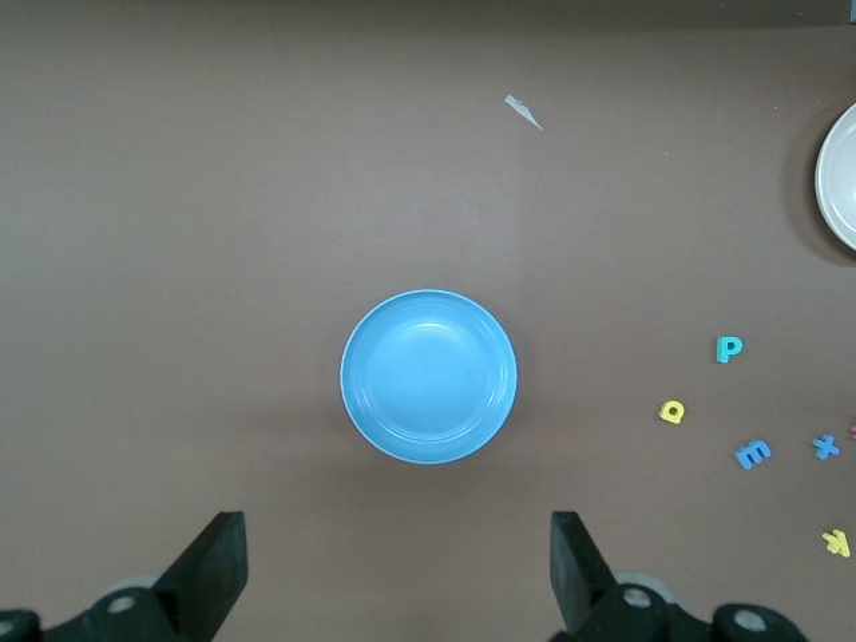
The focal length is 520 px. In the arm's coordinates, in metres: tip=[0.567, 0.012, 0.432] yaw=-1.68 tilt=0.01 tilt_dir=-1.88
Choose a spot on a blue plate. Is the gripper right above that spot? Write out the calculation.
Blue plate: at (428, 376)
Going straight down, the gripper lands at: (420, 347)
Gap right in the image ≈ 0.009 m
Gap up in the image ≈ -0.033 m
Image right, in the arm's axes = (cos(yaw), sin(yaw)) = (cos(-1.68), sin(-1.68)) = (-0.109, -0.994)
Image up, in the arm's axes = (-sin(yaw), cos(yaw)) = (0.994, -0.109)
Move = gap right × image right + gap up × image up = 0.009 × (-0.109, -0.994) + (-0.033) × (0.994, -0.109) = (-0.034, -0.005) m
Goal = tip + move = (0.567, 0.012) + (-0.034, -0.005) = (0.533, 0.007) m
Length of the move = √((-0.034)² + (-0.005)²) = 0.034 m
Lined up (within 0.02 m)? 0.034 ≥ 0.02, so no
